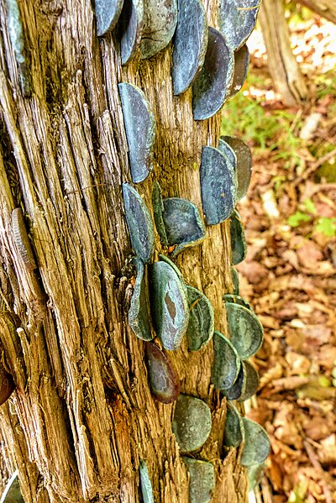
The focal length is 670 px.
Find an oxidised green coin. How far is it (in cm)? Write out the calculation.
Position in the image: (138, 130)
Opposite edges: (131, 84), (143, 180)
Span in pixels = √((143 − 131)² + (180 − 84)²) = 97 px
Physical span ≈ 2.5 cm
Distance from the camera = focal length × physical span / span in pixels = 670 × 2.5 / 97 = 17.3 cm
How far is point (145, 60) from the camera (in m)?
0.177
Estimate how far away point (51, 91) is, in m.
0.165
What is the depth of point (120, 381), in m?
0.192
